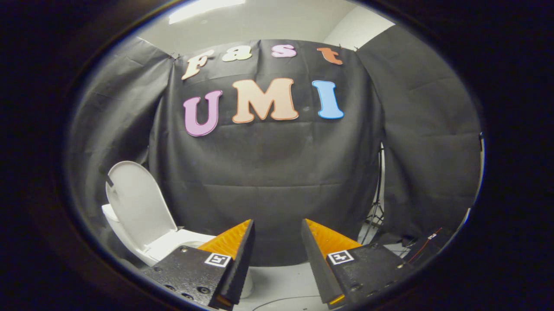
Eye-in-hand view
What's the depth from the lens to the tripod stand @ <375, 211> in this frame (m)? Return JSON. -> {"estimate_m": 1.011}
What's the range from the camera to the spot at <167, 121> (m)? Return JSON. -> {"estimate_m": 0.702}
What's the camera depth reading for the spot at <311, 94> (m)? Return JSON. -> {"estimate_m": 0.734}
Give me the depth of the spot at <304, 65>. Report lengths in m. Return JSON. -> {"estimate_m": 0.732}
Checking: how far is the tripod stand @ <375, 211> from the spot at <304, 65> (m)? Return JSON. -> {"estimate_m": 1.555}
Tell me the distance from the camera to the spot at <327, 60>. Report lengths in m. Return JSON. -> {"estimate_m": 0.755}
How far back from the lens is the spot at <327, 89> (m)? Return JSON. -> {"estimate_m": 0.743}
